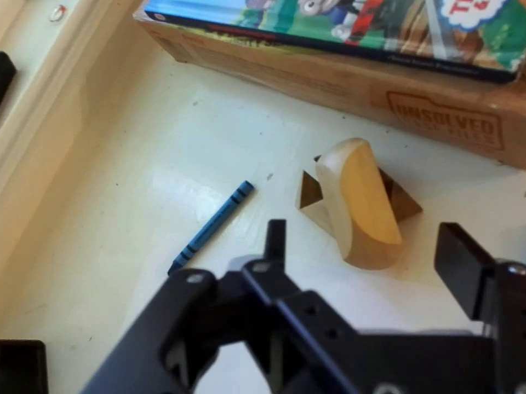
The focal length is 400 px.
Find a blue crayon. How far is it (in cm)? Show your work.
Pixel: (246, 187)
Edges: (169, 274), (250, 183)
Size in the image = √((250 - 169)² + (274 - 183)²) = 122 px
Physical size ≈ 8.4 cm
Depth = focal length × physical size / size in the image = 400 × 8.4 / 122 = 27.5 cm
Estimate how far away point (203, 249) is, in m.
0.279
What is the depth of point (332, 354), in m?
0.079
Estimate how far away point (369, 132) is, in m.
0.252
